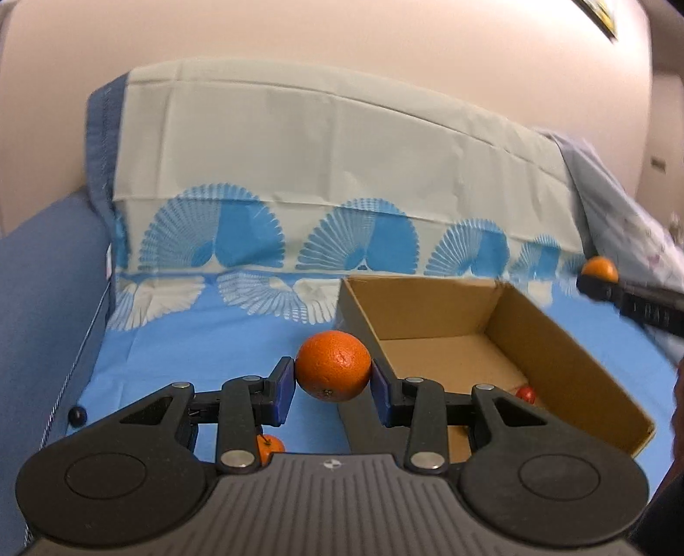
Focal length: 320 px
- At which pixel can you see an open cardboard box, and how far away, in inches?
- x=574, y=366, 13.3 inches
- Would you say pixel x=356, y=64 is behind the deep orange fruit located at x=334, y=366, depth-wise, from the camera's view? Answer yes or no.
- yes
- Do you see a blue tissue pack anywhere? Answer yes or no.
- no
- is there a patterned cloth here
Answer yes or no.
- yes
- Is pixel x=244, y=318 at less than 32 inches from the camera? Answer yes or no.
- yes
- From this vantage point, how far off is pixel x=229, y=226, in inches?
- 21.6 inches
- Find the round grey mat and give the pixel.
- I can't spot any round grey mat.
